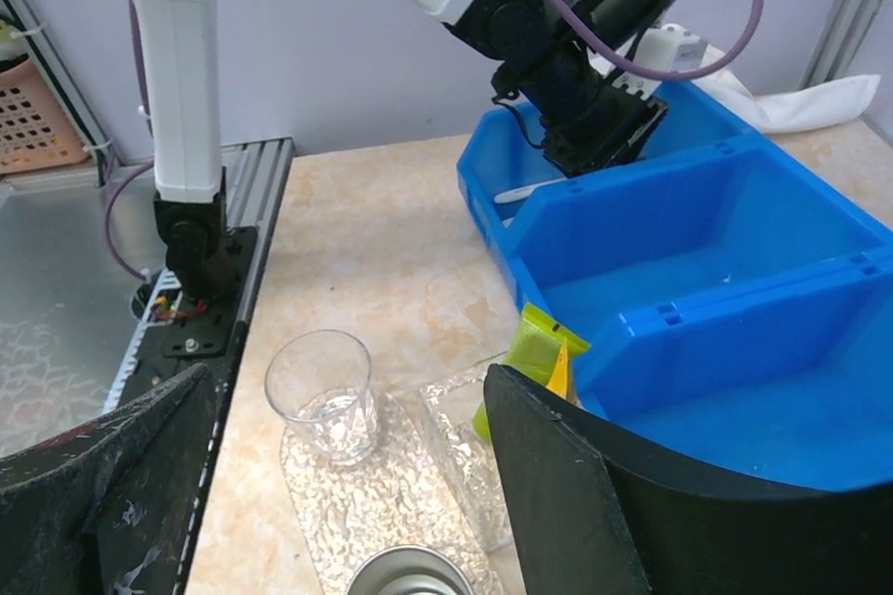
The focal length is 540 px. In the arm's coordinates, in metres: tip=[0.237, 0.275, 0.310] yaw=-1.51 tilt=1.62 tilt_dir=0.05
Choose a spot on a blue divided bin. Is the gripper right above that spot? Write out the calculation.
Blue divided bin: at (748, 383)
Where the gripper would land: below the image
Offset right in the image ≈ 0.278 m
Offset up in the image ≈ 0.155 m
Image right, in the arm's axes = (cos(yaw), sin(yaw)) = (cos(-1.51), sin(-1.51)) = (0.061, -0.998)
Image up, in the arm's axes = (-sin(yaw), cos(yaw)) = (0.998, 0.061)
Move = offset right · image right + offset up · image up = 0.278 · (0.061, -0.998) + 0.155 · (0.998, 0.061) = (0.172, -0.268) m
New position = tip + move = (0.237, 0.275) + (0.172, -0.268) = (0.409, 0.007) m
Distance to move = √(0.172² + (-0.268)²) = 0.318 m
Lined up (within 0.02 m)? 0.318 ≥ 0.02, so no
